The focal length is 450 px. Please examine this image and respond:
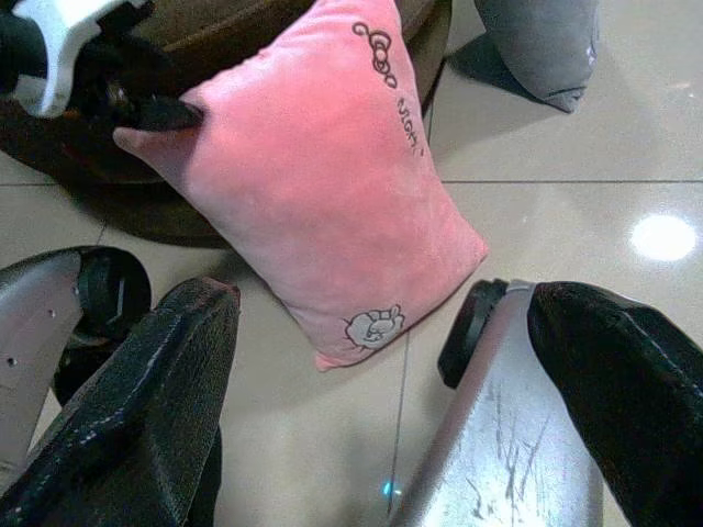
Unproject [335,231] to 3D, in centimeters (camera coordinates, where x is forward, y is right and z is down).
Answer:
(41.4, -1.3, -2.7)

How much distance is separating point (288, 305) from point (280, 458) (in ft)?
0.630

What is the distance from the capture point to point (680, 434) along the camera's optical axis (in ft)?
0.201

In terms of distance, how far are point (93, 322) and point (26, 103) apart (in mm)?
177

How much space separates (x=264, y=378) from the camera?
584mm

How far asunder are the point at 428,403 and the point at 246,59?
418mm

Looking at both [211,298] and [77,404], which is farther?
[211,298]

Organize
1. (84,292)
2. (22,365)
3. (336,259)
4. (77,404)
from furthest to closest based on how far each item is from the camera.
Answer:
(336,259), (84,292), (22,365), (77,404)

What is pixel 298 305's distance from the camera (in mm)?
481

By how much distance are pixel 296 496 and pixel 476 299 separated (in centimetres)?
37.2

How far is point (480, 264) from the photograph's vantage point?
59.5 centimetres

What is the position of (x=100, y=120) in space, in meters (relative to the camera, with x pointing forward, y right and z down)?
(0.289, -0.161, -0.091)

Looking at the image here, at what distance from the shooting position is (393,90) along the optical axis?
39.1 cm

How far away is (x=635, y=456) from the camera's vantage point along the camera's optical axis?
0.231 ft

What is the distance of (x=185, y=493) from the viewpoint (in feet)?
0.241

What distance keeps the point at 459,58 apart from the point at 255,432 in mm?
681

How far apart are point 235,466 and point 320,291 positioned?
0.257 m

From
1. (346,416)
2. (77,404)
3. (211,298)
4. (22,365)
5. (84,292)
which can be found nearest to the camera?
(77,404)

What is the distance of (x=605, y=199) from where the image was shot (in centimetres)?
60.1

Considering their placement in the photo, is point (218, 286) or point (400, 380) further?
point (400, 380)

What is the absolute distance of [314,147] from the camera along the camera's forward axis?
37.4 centimetres

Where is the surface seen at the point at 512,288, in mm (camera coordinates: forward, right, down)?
(270, 99, 17)
